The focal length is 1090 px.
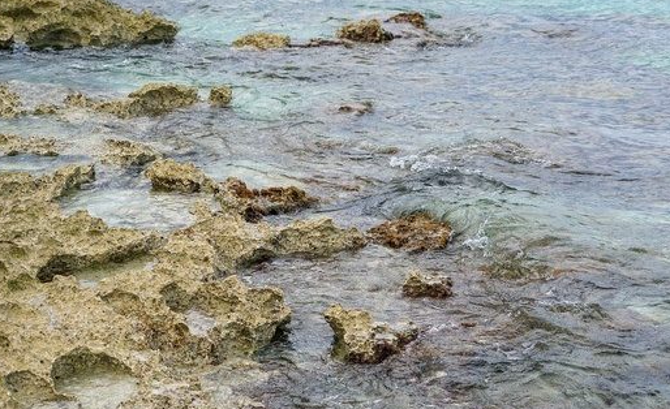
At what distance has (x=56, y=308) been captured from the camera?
6.66 meters

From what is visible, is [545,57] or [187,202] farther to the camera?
[545,57]

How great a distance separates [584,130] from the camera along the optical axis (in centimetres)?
1116

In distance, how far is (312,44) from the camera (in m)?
14.2

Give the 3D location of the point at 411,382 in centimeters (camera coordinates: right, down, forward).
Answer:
(44, 104, 635)

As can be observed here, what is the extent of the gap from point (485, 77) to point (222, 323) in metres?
7.33

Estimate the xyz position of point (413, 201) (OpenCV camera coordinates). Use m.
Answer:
(0.66, -0.03, 9.11)

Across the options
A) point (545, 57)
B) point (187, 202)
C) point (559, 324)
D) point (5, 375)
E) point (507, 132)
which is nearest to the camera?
point (5, 375)

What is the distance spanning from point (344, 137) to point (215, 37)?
14.3 ft

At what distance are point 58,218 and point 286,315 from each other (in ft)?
6.71

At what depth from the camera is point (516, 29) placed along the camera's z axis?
1522cm

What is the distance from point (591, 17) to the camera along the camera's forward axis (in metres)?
15.8

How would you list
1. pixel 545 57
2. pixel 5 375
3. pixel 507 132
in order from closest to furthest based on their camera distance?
pixel 5 375, pixel 507 132, pixel 545 57

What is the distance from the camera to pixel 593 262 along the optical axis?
802 cm

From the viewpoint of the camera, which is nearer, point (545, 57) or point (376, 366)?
point (376, 366)

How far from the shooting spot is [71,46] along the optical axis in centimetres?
1348

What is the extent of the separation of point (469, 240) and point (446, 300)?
113 cm

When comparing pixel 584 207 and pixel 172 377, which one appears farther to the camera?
pixel 584 207

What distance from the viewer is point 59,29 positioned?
527 inches

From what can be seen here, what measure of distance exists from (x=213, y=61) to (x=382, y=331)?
7370mm

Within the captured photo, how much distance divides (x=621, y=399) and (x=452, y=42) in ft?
29.3

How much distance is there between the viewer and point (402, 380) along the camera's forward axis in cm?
636

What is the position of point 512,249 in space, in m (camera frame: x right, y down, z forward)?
(1.34, 0.34, 8.21)
